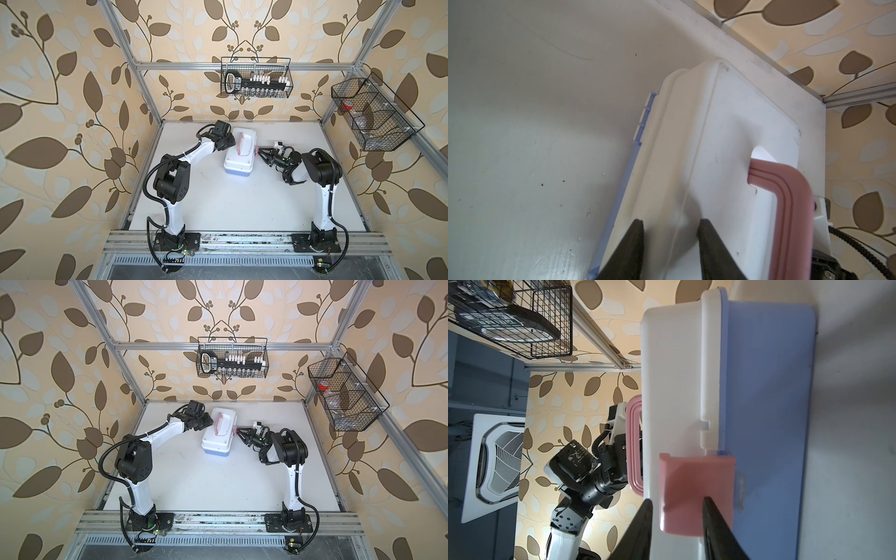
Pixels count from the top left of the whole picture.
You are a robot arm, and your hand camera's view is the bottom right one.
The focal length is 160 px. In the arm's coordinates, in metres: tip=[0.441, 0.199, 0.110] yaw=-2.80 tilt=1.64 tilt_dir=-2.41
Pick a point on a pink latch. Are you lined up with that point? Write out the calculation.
Pink latch: at (695, 486)
Where the gripper would land if lowered vertically: (681, 505)
Gap right in the picture ≈ 0.010 m
Gap up in the picture ≈ -0.004 m
Picture right, in the arm's axes = (cos(yaw), sin(yaw)) = (cos(-2.80), sin(-2.80)) = (-0.942, -0.335)
Picture up, in the arm's axes = (-sin(yaw), cos(yaw)) = (0.335, -0.942)
Move = gap right × picture right + gap up × picture up = 0.010 × (-0.942, -0.335) + (-0.004) × (0.335, -0.942) = (-0.011, 0.000) m
Goal = tip + move = (0.441, 0.199) + (-0.011, 0.000) = (0.430, 0.199) m
Length of the move = √((-0.011)² + 0.000²) = 0.011 m
Lined up (within 0.02 m)? 0.011 < 0.02, so yes
